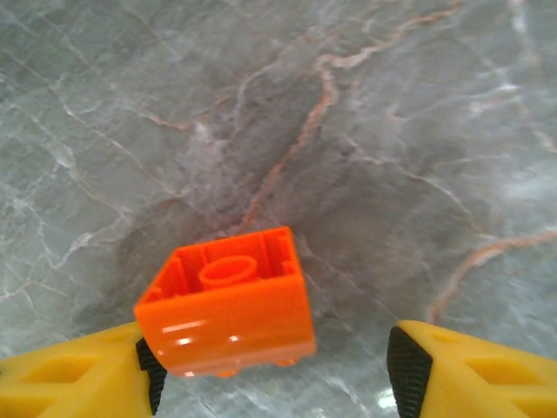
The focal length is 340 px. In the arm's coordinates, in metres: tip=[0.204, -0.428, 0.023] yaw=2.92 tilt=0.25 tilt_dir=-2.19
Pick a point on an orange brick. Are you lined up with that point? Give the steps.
Orange brick: pixel (228, 303)
Going straight down, the gripper lands at: (277, 326)
Error right in the image: about -0.011 m
Error up in the image: about 0.025 m
Image right, in the arm's axes = (cos(yaw), sin(yaw)) = (cos(2.92), sin(2.92)) = (-0.976, 0.220)
Image up, in the arm's axes = (-sin(yaw), cos(yaw)) = (-0.220, -0.976)
Move = error right * image right + error up * image up = -0.011 * (-0.976, 0.220) + 0.025 * (-0.220, -0.976) = (0.005, -0.027) m
New position = tip + move = (0.204, -0.428) + (0.005, -0.027) = (0.209, -0.455) m
Distance to move = sqrt(0.005^2 + (-0.027)^2) = 0.027 m
Lined up (within 0.02 m)? 0.027 >= 0.02, so no
